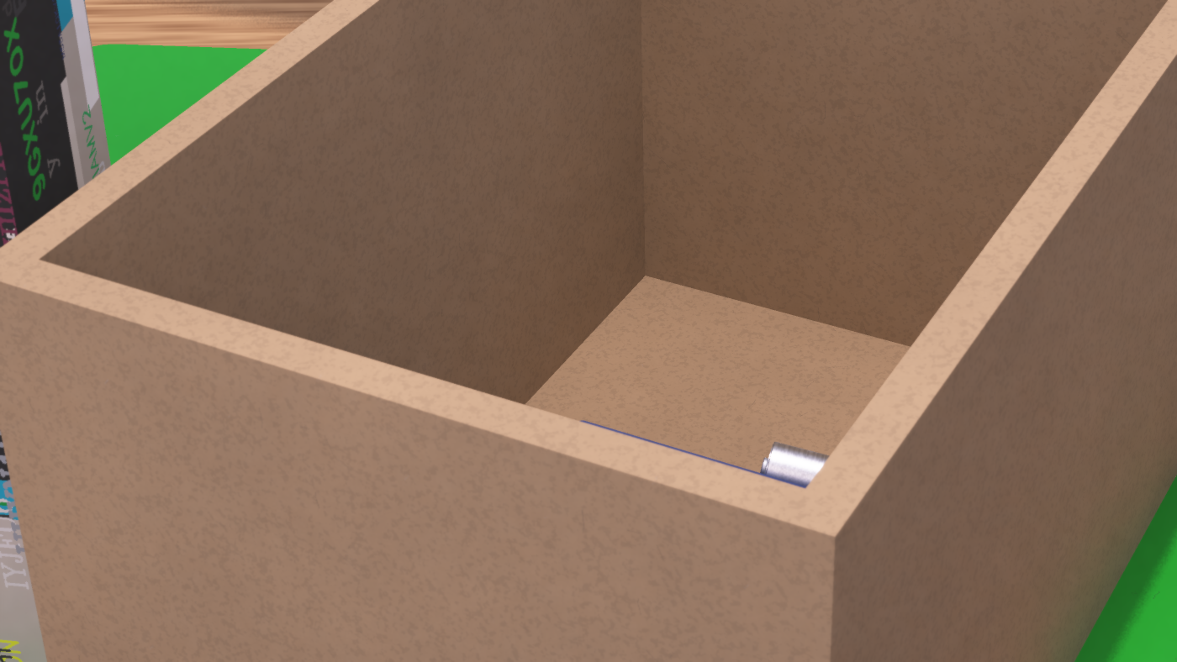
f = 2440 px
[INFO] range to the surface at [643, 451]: 46.0 cm.
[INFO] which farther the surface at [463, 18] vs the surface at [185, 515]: The surface at [463, 18].
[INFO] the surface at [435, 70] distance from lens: 65.4 cm.
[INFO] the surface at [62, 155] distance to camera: 60.2 cm.
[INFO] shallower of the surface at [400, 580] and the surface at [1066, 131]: The surface at [400, 580].
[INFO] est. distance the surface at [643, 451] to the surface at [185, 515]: 11.9 cm.
